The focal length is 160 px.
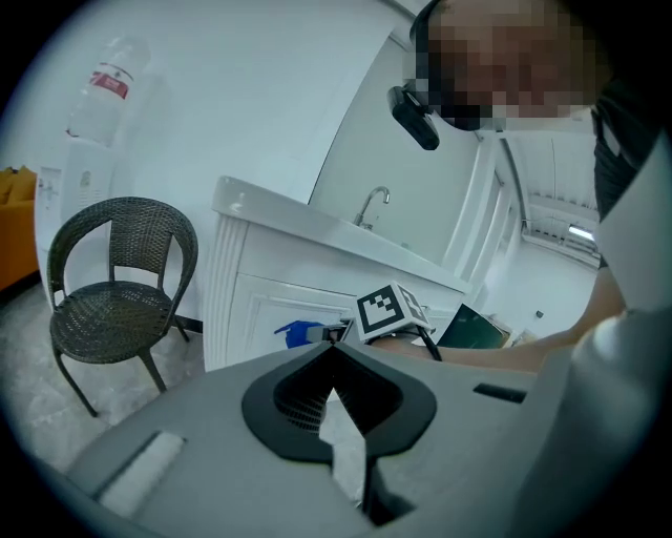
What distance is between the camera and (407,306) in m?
0.177

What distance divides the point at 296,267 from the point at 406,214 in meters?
1.142

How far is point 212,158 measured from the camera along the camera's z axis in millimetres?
504

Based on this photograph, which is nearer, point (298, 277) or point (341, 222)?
point (341, 222)

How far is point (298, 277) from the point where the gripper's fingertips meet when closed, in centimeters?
20.7

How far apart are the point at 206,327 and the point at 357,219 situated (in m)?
0.745

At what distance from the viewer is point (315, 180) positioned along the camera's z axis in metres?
0.699

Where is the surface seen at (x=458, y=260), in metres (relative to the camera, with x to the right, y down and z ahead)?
(1.345, -0.066, 1.473)

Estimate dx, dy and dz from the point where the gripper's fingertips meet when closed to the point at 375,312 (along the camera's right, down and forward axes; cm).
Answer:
(4.2, 0.5, 8.1)

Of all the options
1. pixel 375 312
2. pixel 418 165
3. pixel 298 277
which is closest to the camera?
pixel 375 312

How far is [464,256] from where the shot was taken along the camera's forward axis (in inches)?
57.90

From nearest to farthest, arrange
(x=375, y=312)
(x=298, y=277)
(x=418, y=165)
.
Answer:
(x=375, y=312) < (x=298, y=277) < (x=418, y=165)

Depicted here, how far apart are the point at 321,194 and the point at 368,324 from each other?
2.810ft

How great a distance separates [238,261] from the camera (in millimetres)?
243

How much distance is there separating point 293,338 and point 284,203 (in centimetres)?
24.5

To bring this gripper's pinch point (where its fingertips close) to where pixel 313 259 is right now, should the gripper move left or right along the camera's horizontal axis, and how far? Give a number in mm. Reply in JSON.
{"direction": "left", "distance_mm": 49}

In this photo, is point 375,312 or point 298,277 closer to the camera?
point 375,312

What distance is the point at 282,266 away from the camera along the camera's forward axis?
279mm

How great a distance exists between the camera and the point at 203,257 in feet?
2.057

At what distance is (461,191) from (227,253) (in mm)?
2037

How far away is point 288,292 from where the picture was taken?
0.302 metres

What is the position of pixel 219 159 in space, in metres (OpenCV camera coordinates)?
(-0.500, -0.466, 0.518)

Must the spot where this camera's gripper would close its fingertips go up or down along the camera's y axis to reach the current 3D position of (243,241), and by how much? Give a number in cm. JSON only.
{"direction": "up", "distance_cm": 9.4}

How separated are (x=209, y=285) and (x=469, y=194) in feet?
7.614

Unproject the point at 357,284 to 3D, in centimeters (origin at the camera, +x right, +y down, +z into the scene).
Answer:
(5.2, 4.2, 36.2)

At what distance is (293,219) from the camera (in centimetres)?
22.7

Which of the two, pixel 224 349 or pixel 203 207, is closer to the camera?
pixel 224 349
